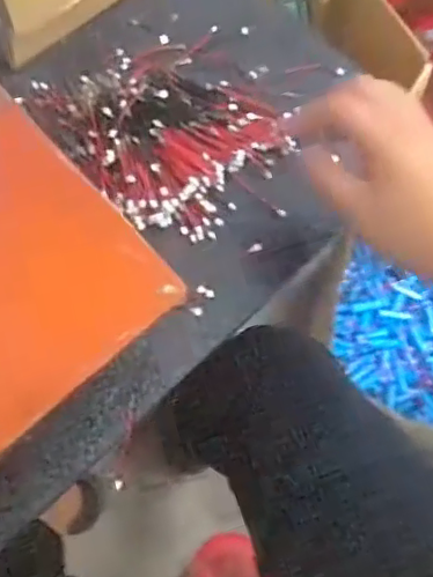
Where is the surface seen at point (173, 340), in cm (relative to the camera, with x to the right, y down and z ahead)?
(-3.0, 3.4, 44.6)

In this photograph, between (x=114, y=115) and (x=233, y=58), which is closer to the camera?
(x=114, y=115)

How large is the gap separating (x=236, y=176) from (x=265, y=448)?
0.901ft

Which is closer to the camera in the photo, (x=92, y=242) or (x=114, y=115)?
(x=92, y=242)

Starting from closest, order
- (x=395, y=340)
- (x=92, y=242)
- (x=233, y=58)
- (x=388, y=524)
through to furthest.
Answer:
1. (x=92, y=242)
2. (x=233, y=58)
3. (x=388, y=524)
4. (x=395, y=340)

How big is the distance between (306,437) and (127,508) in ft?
1.91

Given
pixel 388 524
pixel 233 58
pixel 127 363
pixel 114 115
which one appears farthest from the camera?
pixel 388 524

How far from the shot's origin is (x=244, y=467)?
2.085 ft

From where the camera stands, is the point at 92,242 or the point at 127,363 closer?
the point at 92,242

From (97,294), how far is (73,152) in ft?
0.61

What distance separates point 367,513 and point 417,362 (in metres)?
0.43

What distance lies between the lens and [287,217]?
481mm

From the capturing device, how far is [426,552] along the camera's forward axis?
0.57 meters

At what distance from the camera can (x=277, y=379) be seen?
2.106 feet

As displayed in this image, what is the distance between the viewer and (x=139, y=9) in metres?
0.53

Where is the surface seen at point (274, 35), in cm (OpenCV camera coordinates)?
(5.0, -21.5, 54.4)

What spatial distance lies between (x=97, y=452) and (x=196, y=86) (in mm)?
283

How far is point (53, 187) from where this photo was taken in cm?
34.9

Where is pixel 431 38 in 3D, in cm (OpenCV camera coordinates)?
(43.6, -50.8, 131.8)

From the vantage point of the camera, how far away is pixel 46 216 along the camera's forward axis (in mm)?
344

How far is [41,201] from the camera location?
0.35 metres

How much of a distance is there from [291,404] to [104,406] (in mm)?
253

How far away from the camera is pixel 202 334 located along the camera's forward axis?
45.1cm
